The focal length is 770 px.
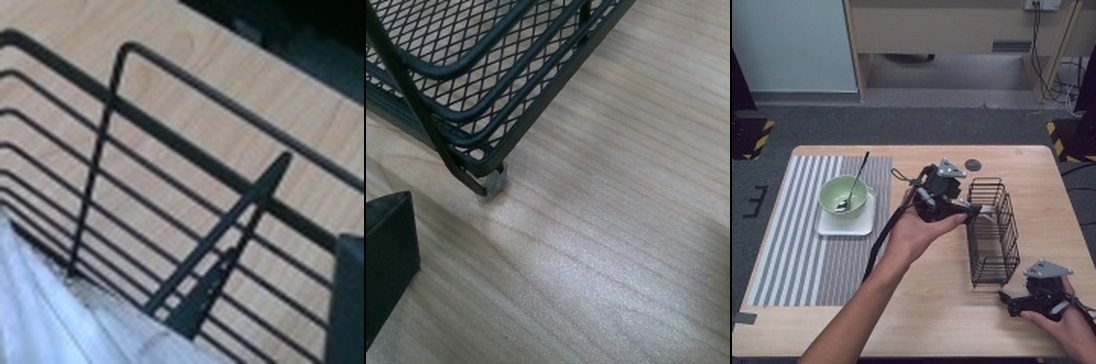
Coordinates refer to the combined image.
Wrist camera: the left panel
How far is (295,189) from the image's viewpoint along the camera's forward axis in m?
0.412

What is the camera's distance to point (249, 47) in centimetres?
47.5

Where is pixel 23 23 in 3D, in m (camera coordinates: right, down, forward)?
(-0.093, -0.092, 0.443)

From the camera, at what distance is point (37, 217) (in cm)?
35.5

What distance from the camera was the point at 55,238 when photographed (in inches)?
13.49

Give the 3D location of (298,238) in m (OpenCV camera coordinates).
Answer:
(0.055, 0.028, 0.387)

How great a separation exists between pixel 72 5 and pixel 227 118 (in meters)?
0.119

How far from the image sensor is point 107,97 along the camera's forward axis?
0.755 ft

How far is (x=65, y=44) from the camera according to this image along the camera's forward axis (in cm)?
44.0

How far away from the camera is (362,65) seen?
1557 millimetres

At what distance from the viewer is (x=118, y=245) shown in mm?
359

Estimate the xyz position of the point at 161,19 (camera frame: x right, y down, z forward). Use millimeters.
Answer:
(-15, -97, 475)

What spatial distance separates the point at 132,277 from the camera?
34.9 centimetres
